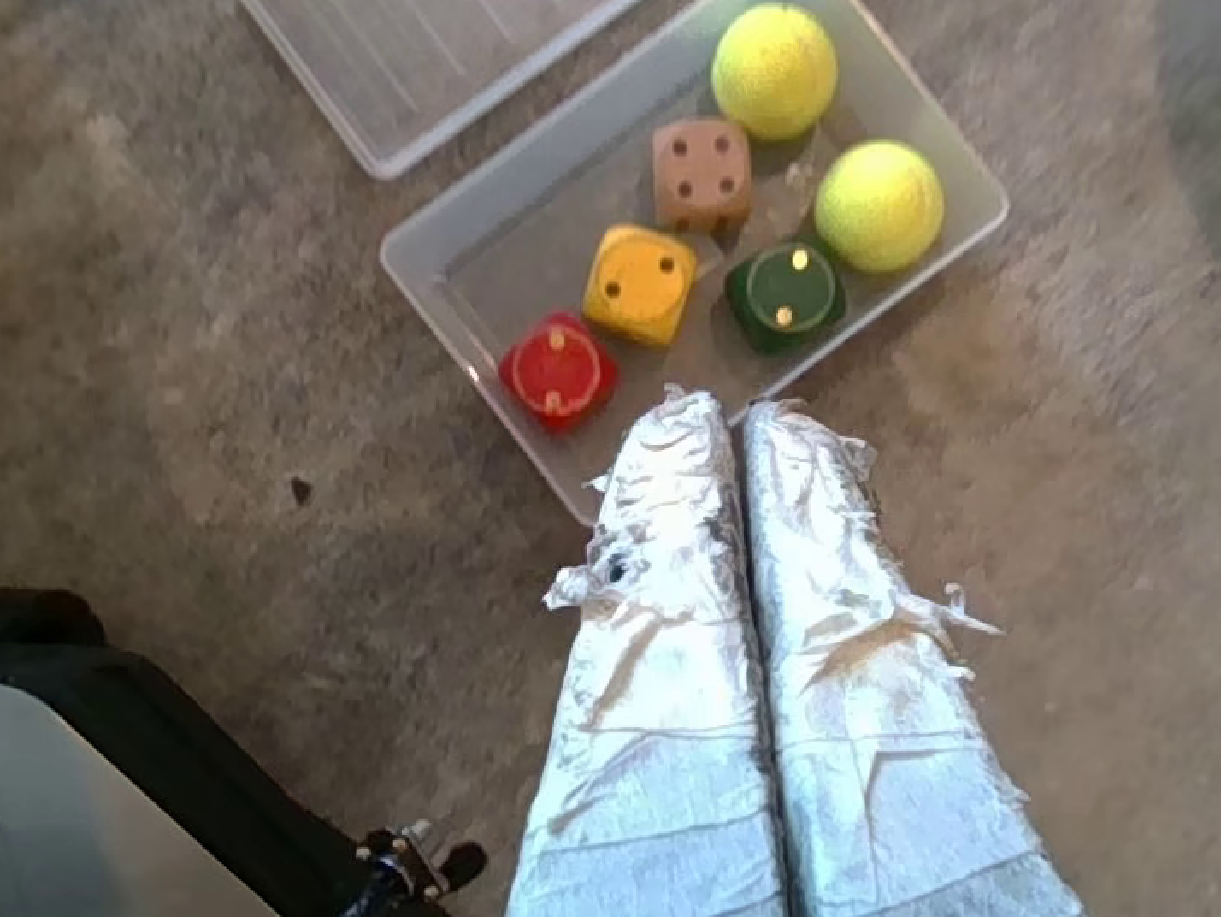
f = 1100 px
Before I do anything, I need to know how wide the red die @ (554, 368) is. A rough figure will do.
About 5 centimeters.
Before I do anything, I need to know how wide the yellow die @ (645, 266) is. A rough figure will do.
About 5 centimeters.
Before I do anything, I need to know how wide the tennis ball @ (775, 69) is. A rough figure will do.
About 6 centimeters.
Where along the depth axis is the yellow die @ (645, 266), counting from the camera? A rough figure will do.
About 57 centimeters.
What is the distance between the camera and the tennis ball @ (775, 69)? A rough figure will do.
About 55 centimeters.
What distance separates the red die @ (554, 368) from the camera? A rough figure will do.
About 57 centimeters.
